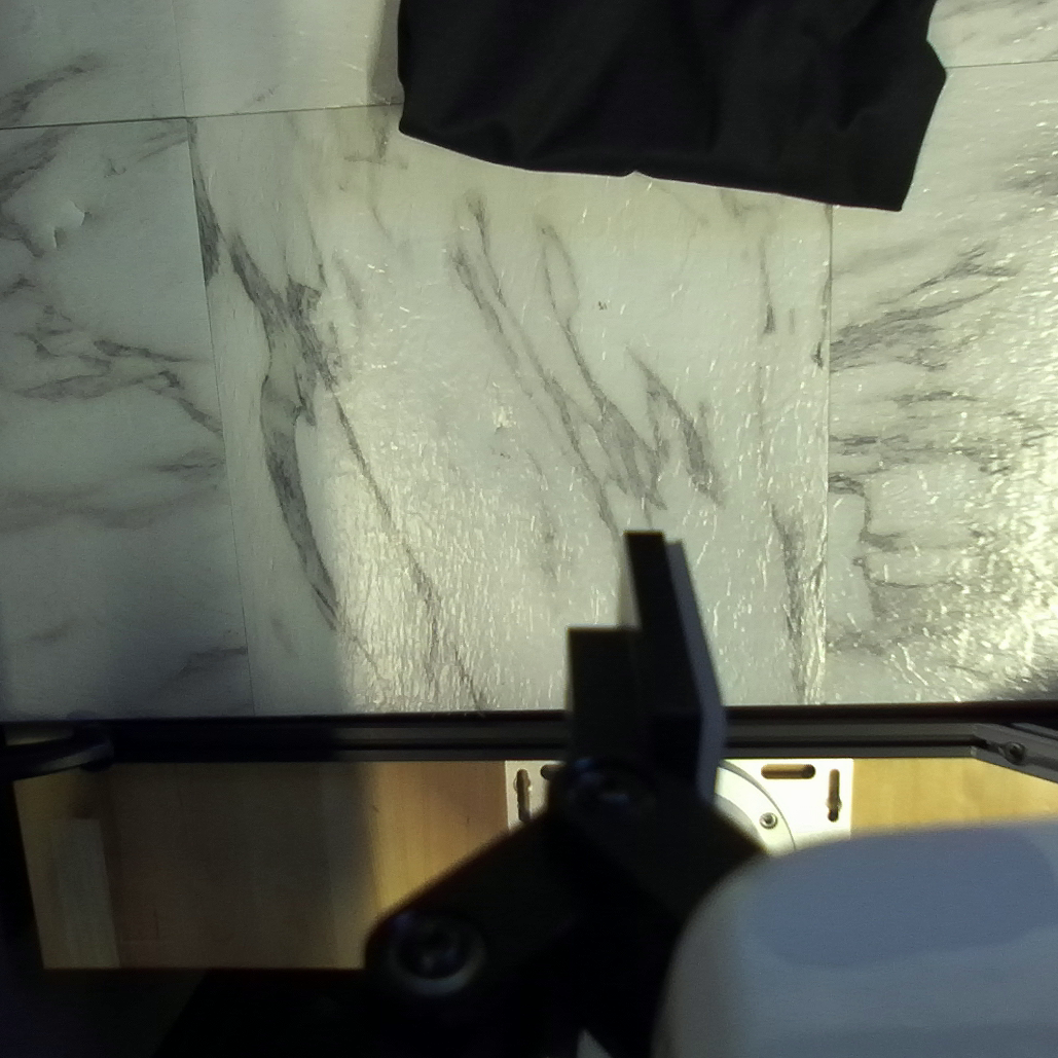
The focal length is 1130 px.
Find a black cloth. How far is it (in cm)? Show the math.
Position in the image: (752, 94)
Endpoints: (404, 104), (934, 104)
Size in pixels = 934 − 404 = 530 px
True size ≈ 23.2 cm
Distance from the camera = focal length × true size ÷ size in pixels = 1130 × 23.2 ÷ 530 = 49.5 cm
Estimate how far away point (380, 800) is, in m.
0.631
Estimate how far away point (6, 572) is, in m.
0.604
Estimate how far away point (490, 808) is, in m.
0.626
